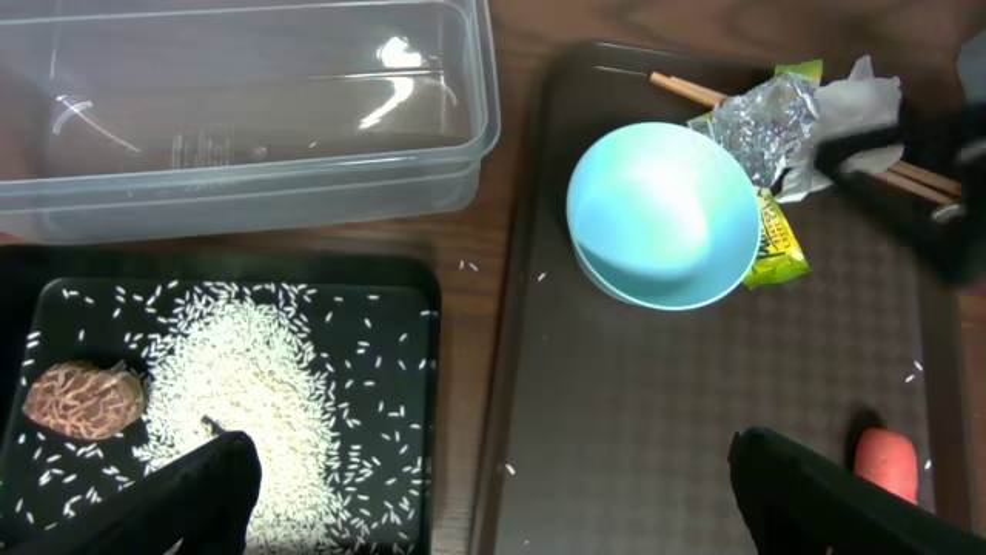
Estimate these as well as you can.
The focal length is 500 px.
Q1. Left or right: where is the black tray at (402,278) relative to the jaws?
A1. Left.

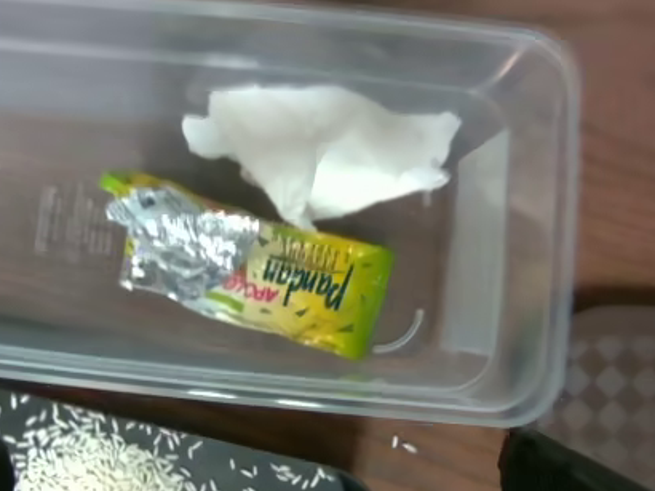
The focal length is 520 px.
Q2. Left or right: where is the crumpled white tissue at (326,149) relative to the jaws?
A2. Right.

